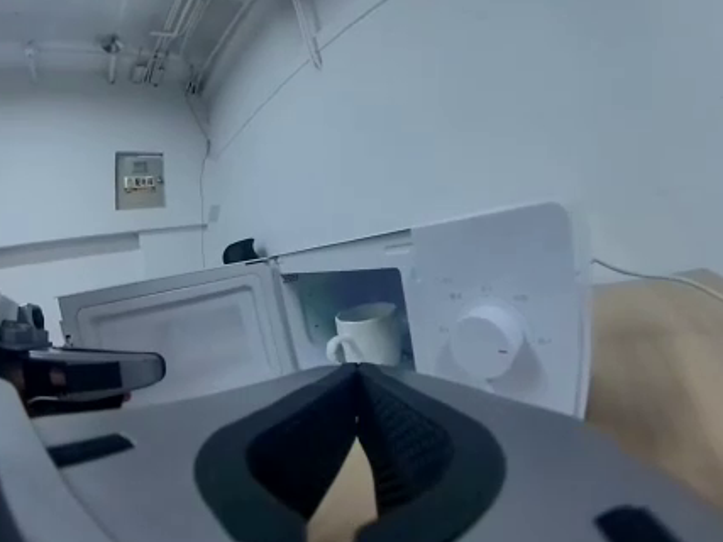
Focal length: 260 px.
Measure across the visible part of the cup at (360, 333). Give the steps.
Physical span ≈ 9.1 cm
Endpoints: (337, 333), (398, 333)
Span in the image = 398 - 337 = 61 px
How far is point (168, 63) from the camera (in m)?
1.923
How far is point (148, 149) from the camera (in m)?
2.036
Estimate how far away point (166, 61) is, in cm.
188.9
